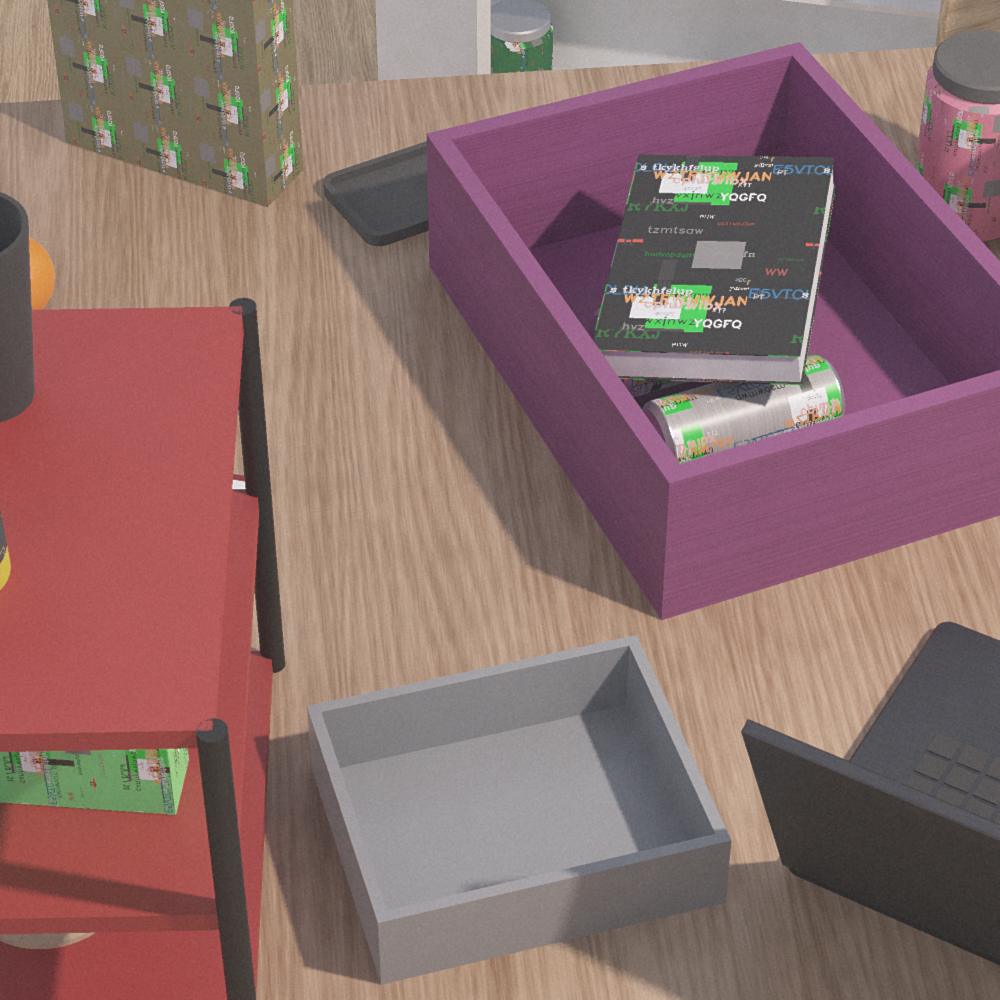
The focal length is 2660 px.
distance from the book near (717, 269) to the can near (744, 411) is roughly 0.1 m
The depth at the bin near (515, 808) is 1.6 m.
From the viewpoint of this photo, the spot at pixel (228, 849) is 1.3 m away.
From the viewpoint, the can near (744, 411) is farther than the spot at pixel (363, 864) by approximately 0.3 m.
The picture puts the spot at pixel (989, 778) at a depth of 1.6 m.
